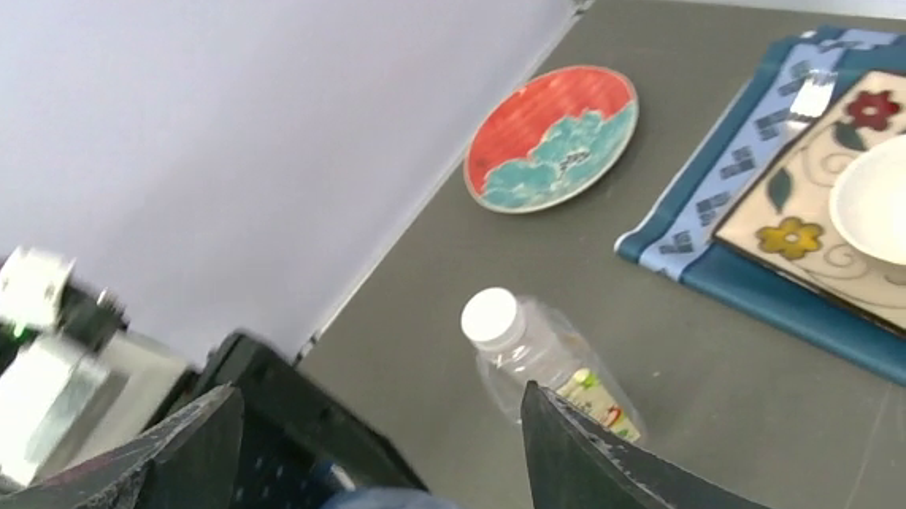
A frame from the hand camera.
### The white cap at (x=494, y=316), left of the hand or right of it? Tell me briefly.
For the white cap at (x=494, y=316), it's right.

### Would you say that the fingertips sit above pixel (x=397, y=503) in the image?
Yes.

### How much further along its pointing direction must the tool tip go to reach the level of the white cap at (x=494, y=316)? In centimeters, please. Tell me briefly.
17.8 centimetres.

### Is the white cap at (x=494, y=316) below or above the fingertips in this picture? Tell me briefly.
In the picture, the white cap at (x=494, y=316) is above the fingertips.

